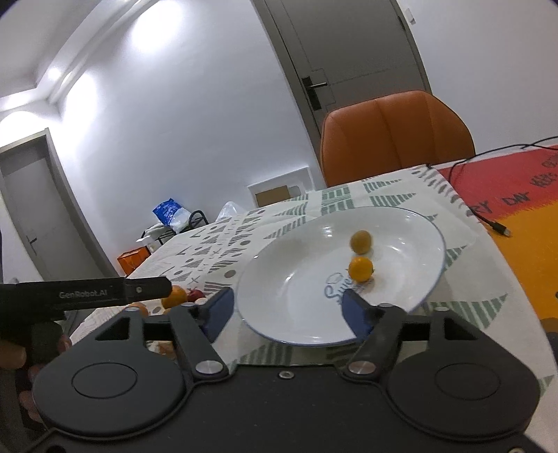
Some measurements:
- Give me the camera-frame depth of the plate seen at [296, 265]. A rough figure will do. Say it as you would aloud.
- Twelve inches
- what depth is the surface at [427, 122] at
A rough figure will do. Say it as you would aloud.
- Twenty-six inches
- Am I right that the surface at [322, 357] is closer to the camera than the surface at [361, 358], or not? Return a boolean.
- False
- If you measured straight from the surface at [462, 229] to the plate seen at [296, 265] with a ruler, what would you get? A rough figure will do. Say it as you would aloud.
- Eight inches
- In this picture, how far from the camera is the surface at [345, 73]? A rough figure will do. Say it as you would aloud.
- Fifty-five inches
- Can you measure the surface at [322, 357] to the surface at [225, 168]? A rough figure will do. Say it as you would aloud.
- Seventy-one inches
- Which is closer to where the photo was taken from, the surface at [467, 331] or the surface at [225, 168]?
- The surface at [467, 331]
